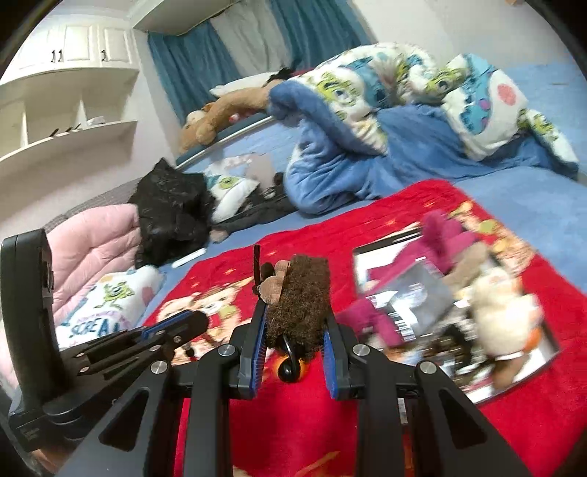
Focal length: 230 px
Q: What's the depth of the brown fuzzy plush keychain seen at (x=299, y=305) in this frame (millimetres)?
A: 105 millimeters, roughly.
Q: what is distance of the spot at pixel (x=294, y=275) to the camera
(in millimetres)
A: About 115 millimeters.
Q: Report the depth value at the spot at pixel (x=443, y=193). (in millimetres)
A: I'd estimate 487 millimeters.
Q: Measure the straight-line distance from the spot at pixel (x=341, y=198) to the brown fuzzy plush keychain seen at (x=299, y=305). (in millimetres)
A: About 714 millimeters.
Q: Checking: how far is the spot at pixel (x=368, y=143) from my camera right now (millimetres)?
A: That's 683 millimeters.
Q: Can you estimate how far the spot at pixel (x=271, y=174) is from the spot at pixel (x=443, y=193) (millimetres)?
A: I'd say 976 millimeters.
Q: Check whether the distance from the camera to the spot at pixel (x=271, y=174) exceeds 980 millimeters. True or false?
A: True.
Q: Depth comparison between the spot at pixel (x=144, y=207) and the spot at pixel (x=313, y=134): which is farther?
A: The spot at pixel (x=144, y=207).
